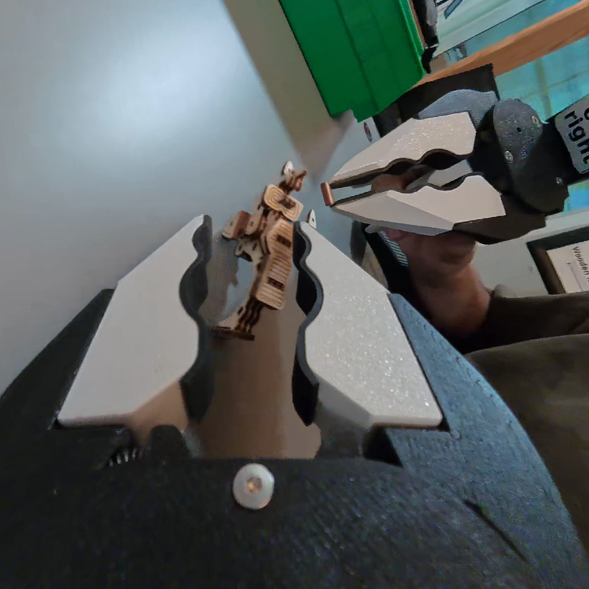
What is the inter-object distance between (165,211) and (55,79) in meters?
0.064

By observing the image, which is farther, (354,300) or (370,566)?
(354,300)

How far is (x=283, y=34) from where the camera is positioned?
0.310m

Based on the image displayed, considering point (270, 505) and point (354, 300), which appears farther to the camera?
point (354, 300)

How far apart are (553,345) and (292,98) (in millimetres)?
307

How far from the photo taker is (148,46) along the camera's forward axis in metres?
0.155

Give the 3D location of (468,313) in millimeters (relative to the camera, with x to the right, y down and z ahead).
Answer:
(183, 16, 394)

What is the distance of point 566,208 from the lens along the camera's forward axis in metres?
4.100

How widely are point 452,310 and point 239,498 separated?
1.237ft

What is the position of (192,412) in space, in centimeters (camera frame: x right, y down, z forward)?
(-2.2, 2.5, 7.5)

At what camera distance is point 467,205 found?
188 mm

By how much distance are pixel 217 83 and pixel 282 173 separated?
0.256 feet

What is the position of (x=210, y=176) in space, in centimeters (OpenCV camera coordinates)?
(-4.7, -6.7, 18.1)

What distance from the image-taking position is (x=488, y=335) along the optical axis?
40.0 cm

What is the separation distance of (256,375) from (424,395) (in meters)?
0.126

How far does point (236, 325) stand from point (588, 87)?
635.8 cm

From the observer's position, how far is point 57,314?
0.343 ft

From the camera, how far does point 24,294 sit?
0.097 m

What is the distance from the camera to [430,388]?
75mm

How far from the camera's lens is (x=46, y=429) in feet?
0.197
